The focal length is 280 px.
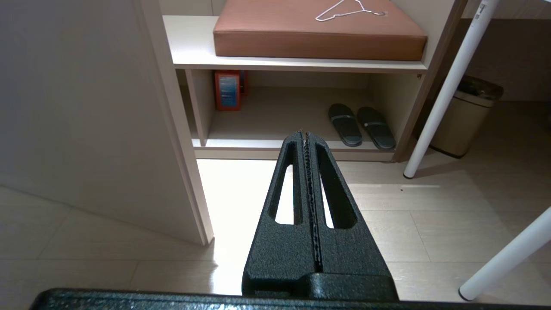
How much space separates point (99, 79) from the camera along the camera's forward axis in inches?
20.72

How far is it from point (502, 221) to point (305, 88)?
0.969 m

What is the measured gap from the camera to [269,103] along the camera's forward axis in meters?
1.333

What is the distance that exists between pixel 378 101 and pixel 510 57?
0.754 metres

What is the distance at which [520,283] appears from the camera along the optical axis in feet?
2.584

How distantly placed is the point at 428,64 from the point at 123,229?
1120mm

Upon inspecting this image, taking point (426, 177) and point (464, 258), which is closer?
point (464, 258)

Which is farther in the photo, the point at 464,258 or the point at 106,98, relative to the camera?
the point at 464,258

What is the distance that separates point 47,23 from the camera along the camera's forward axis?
18.55 inches

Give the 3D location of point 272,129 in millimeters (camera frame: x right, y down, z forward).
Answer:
(-13, -113, 1209)

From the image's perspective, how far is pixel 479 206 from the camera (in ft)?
3.236

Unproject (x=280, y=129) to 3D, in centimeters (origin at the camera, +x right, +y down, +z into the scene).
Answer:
(2.2, -11.3, 120.9)

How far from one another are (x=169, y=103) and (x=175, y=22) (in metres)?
0.732

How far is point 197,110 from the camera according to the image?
1031mm

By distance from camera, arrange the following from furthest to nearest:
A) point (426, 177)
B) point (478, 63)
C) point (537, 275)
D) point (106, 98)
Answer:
point (478, 63) → point (426, 177) → point (537, 275) → point (106, 98)

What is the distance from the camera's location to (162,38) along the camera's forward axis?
47.1 cm

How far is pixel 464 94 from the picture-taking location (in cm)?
103.6

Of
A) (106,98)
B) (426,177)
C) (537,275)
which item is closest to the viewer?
(106,98)

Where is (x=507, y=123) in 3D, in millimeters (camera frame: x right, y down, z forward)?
(1128, -154, 1332)

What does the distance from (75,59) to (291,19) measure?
2.118 ft

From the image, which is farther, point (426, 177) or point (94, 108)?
point (426, 177)

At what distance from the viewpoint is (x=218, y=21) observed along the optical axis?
2.953 feet

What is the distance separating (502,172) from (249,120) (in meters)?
1.070
